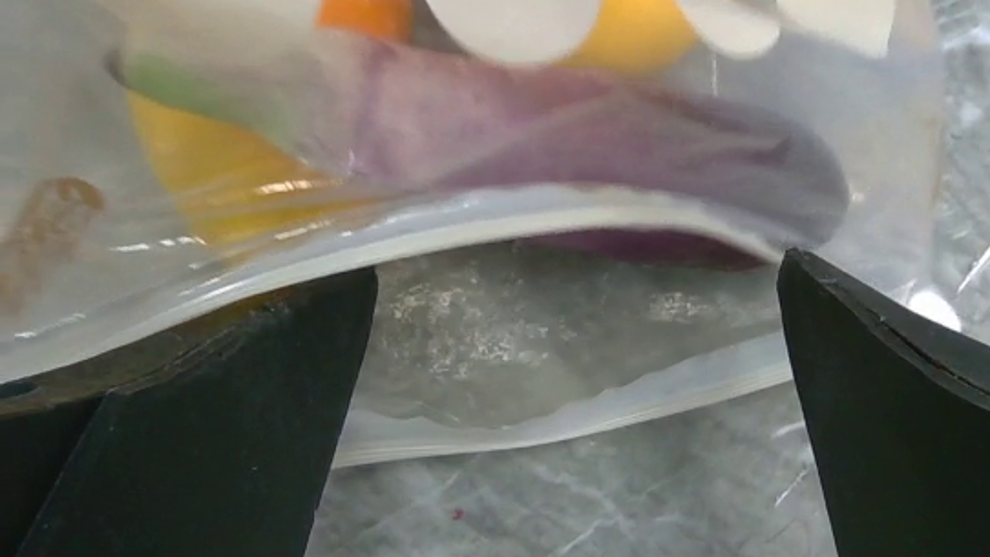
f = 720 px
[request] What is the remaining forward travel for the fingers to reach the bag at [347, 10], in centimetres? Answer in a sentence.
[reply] Along where the gripper points, the separation between its tips and the bag at [347, 10] is 3.1 cm.
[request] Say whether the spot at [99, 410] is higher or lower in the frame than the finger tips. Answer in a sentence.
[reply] The spot at [99, 410] is lower in the frame.
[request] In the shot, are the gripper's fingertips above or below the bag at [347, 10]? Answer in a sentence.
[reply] The gripper's fingertips appear below the bag at [347, 10] in the shot.
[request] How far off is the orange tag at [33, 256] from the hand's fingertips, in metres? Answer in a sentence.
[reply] The orange tag at [33, 256] is located 0.107 m from the end effector's fingertips.
